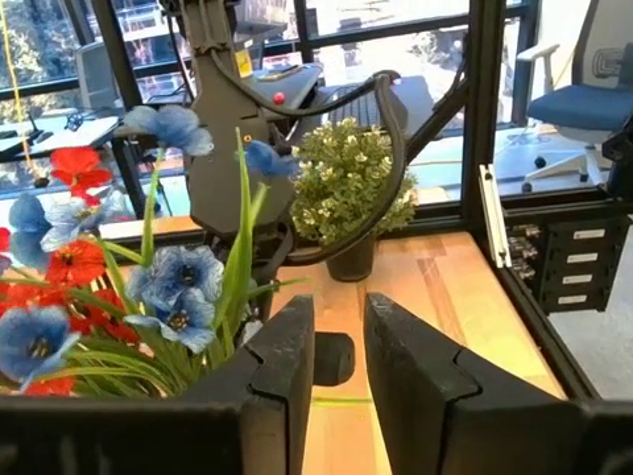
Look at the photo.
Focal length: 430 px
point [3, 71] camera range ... 118.7 in
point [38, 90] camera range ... 121.0 in
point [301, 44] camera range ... 122.6 in
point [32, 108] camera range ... 123.2 in
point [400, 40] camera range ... 124.8 in
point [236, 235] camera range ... 9.8 in
